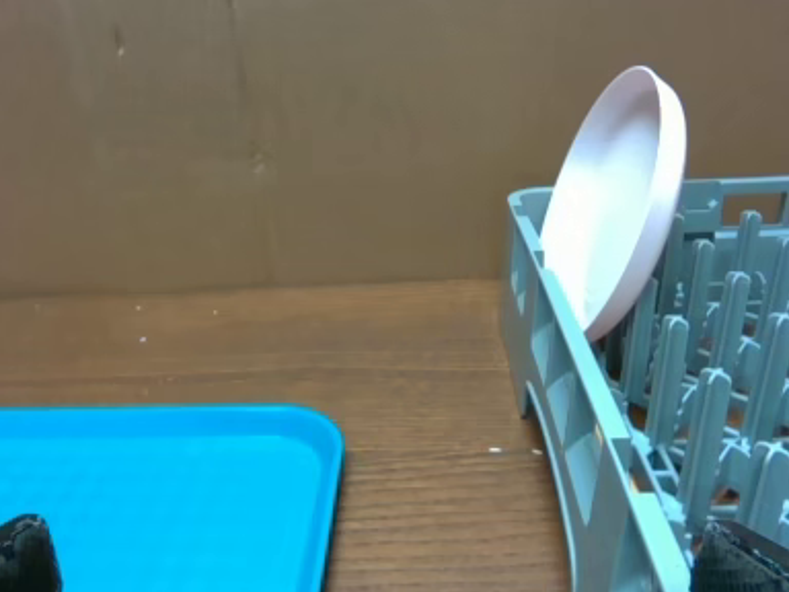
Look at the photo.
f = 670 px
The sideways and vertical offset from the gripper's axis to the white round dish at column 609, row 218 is 0.158 meters right and 0.060 meters down.
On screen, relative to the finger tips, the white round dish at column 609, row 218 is higher.
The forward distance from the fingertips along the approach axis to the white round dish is 0.366 meters.
